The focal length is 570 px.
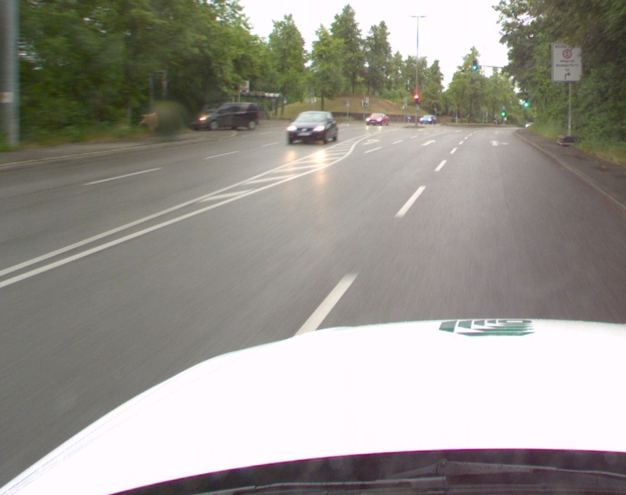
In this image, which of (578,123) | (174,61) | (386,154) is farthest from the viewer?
(174,61)

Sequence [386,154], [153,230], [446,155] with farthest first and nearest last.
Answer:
[386,154] → [446,155] → [153,230]

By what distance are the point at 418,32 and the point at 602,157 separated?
4326 centimetres

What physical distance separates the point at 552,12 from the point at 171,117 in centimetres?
3243

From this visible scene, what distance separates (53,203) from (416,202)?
5.90m

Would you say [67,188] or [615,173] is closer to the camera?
[615,173]

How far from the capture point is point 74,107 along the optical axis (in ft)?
87.2

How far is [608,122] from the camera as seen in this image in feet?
49.7

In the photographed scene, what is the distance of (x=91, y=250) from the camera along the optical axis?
719cm

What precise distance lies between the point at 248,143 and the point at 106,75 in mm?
6543

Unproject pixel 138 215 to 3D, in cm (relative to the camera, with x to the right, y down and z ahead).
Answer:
(-231, -53, 915)

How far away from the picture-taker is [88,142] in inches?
982

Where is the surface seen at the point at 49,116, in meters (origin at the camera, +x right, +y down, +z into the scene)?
(-9.53, -5.13, 24.57)

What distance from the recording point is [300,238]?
23.2ft

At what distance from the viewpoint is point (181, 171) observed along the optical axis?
14922 millimetres

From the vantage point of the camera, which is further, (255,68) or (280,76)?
(280,76)

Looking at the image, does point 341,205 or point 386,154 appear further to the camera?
point 386,154

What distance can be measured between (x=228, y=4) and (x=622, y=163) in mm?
35558

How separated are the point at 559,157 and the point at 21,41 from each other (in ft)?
59.5

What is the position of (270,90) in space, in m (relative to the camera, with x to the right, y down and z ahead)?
(-4.55, -16.93, 64.19)

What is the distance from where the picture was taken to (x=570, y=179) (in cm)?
1083

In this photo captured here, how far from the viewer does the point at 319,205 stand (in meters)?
9.32

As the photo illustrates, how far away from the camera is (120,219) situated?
890 centimetres
